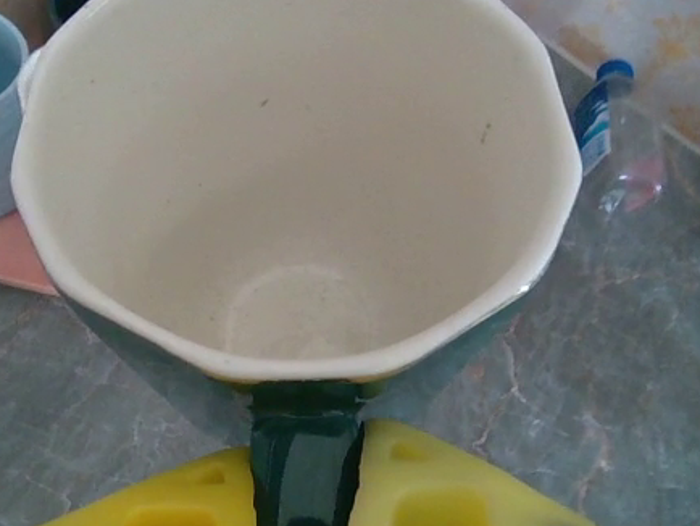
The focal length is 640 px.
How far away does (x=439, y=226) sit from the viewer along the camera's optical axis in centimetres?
13.1

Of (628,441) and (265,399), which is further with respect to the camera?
(628,441)

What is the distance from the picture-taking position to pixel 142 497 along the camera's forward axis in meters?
0.073

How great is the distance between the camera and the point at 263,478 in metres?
0.080

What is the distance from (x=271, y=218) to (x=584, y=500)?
31.8 cm

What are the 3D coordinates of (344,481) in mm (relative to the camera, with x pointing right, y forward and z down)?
(-1, 81, 27)

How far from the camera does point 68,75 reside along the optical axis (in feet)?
0.314

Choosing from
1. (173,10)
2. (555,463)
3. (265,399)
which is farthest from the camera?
(555,463)

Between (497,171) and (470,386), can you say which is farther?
(470,386)

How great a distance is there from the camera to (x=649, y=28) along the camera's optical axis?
64.2 centimetres

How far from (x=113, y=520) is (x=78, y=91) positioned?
0.066 m

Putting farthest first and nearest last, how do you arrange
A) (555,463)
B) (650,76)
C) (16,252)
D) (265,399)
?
(650,76) → (555,463) → (16,252) → (265,399)

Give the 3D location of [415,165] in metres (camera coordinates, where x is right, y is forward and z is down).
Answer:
(0.013, 0.131, -0.020)

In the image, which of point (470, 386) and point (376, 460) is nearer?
point (376, 460)

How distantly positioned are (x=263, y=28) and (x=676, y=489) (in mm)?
403

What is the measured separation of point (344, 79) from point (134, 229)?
0.170 ft

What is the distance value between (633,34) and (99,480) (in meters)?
0.635

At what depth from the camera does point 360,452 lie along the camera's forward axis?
0.085 meters

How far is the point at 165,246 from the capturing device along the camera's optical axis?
13.2 centimetres

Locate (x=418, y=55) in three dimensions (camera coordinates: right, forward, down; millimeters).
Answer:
(13, 119, -39)

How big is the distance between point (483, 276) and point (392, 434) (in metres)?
0.037

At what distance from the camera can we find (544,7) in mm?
693

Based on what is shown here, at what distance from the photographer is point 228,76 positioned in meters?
0.124
